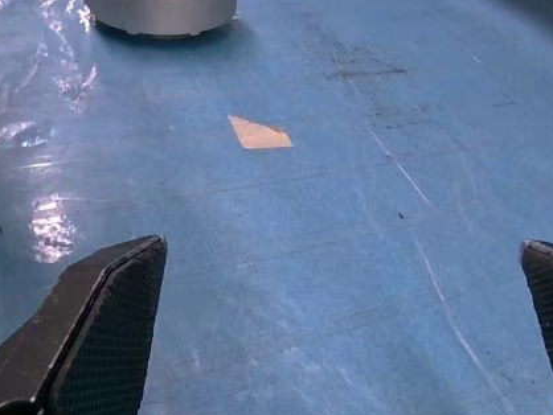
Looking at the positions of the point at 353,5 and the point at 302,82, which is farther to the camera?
the point at 353,5

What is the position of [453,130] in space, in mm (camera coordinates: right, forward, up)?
(96, 280, 42)

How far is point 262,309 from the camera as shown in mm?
176

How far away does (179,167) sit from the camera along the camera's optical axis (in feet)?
0.742

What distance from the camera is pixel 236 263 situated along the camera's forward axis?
0.623ft

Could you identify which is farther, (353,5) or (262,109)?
(353,5)

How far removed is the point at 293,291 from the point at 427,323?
48 mm

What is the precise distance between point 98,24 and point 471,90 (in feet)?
0.760

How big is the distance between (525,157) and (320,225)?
13.0cm

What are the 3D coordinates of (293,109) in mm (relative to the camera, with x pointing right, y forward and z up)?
(9, 274, 51)

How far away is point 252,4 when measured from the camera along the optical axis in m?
0.372

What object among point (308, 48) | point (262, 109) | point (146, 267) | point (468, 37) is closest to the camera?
point (146, 267)

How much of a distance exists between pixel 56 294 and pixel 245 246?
0.123 metres

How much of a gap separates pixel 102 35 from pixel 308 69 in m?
0.123

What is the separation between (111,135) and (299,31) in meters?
0.168

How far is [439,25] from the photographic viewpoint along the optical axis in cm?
39.2

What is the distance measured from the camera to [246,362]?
0.161 m

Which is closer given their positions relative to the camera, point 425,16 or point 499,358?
point 499,358

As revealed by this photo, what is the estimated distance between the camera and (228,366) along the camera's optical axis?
0.522ft

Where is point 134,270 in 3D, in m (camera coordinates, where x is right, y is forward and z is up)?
(-0.023, 0.087, -0.010)

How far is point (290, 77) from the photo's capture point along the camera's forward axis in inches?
11.82

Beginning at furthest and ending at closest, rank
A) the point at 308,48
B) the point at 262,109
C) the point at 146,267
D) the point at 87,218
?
the point at 308,48 > the point at 262,109 > the point at 87,218 > the point at 146,267

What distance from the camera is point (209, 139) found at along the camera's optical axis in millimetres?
244
